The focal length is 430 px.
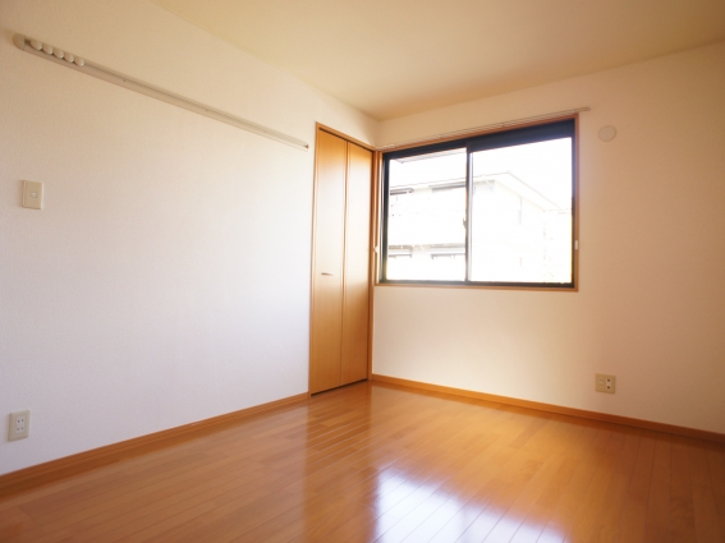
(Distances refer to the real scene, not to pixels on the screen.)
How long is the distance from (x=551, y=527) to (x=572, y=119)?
288cm

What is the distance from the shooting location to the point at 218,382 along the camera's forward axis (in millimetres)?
2925

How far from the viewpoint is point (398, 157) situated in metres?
4.40

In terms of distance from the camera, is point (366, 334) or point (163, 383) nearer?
point (163, 383)

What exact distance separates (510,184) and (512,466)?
93.3 inches

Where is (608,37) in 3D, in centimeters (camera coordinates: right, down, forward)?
(158, -150, 272)

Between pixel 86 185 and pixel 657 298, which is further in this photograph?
pixel 657 298

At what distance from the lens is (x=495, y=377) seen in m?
3.55

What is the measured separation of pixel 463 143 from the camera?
392 cm

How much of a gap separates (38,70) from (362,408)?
281cm

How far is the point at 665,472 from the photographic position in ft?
7.21

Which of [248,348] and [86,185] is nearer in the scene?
[86,185]

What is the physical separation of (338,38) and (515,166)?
5.91ft

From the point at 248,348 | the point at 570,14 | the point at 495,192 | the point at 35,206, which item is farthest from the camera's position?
the point at 495,192

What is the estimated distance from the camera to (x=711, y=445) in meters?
2.59

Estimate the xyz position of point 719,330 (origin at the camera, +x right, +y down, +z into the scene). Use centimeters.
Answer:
(226, 37, 266)

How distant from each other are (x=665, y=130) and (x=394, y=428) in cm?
273

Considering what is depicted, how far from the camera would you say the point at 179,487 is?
6.58ft

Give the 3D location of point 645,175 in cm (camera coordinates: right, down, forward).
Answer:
(197, -67, 295)

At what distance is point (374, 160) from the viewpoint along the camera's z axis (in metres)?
4.42

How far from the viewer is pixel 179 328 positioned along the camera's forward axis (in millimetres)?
2706

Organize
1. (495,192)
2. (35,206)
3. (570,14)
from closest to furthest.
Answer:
(35,206) < (570,14) < (495,192)

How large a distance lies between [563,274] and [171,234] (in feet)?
9.25
